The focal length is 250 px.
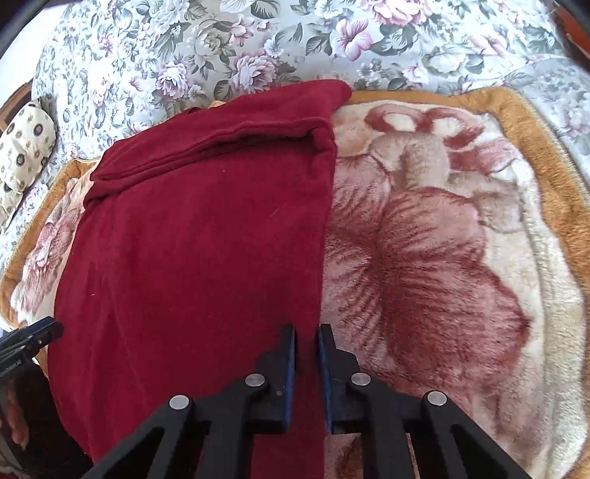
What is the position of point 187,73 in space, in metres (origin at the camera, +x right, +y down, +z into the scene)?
(-0.181, -0.288, 0.318)

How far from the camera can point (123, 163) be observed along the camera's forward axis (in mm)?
284

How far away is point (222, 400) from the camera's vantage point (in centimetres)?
6.2

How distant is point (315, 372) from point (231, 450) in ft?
0.224

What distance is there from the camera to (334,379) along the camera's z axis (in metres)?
0.076

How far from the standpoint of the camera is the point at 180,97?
0.353 meters

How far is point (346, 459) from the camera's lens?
0.279 feet

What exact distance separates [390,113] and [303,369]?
0.257 meters

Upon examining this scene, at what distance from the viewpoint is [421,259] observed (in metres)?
0.130

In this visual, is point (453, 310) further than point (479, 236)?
No

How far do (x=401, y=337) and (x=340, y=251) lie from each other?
2.47 inches

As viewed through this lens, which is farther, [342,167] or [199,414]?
[342,167]

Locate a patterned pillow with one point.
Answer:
[16, 154]

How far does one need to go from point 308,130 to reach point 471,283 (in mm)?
163

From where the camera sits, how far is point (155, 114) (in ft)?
1.251

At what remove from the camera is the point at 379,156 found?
18.5cm

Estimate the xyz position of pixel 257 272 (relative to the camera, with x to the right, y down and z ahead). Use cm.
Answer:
(-2.2, 1.9, 14.3)

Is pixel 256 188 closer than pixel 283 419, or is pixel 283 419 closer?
pixel 283 419
